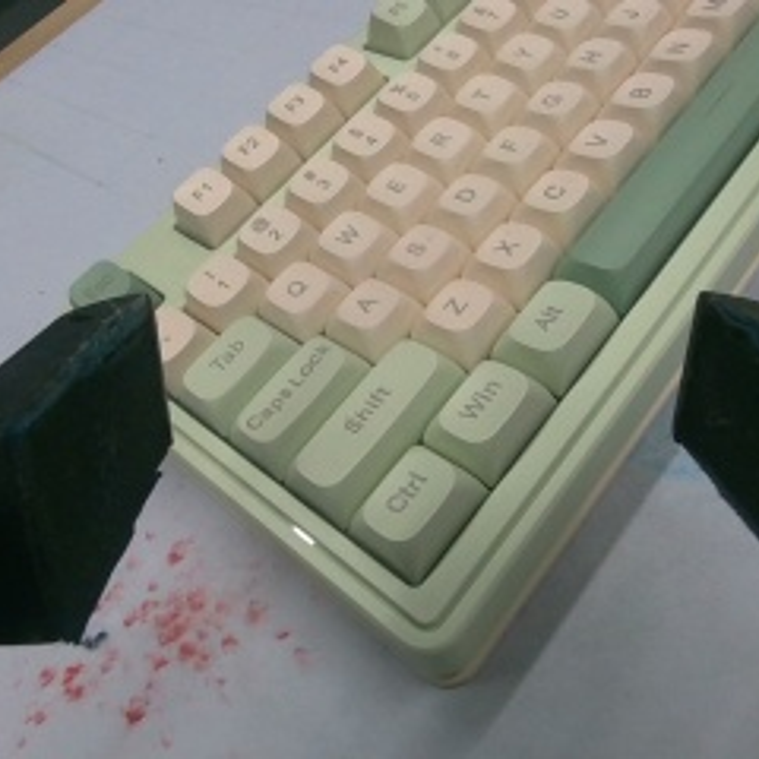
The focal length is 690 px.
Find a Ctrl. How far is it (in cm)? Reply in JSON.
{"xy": [409, 504], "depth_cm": 12.7}
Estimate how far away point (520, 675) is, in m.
0.132
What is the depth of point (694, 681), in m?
0.123
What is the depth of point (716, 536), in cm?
13.5
